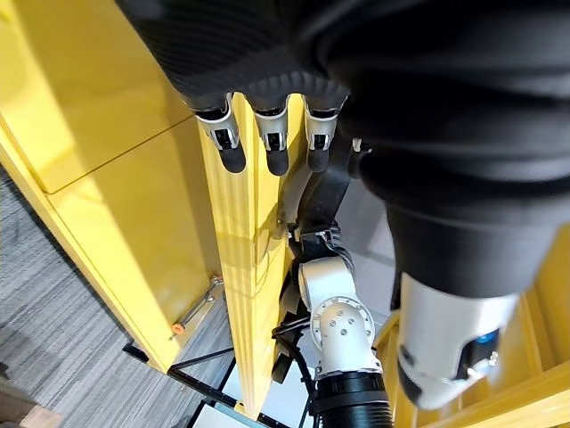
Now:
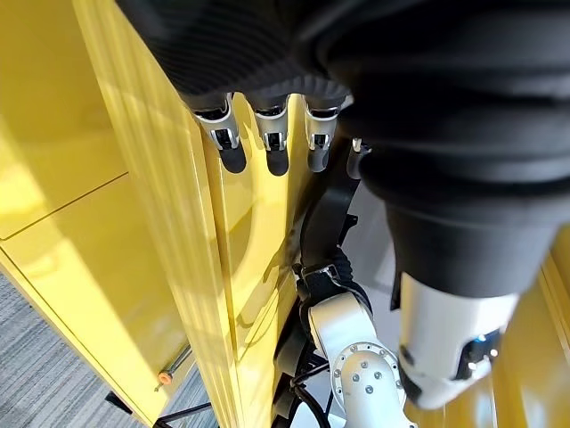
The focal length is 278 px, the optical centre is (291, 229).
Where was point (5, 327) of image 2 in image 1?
[38, 279]
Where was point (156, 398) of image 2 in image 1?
[170, 346]
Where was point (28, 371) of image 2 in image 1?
[57, 319]
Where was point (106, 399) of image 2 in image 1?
[123, 349]
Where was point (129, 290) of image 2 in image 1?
[148, 249]
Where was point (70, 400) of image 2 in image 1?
[93, 348]
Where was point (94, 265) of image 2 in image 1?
[120, 224]
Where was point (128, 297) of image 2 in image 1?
[147, 255]
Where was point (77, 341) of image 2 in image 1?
[105, 289]
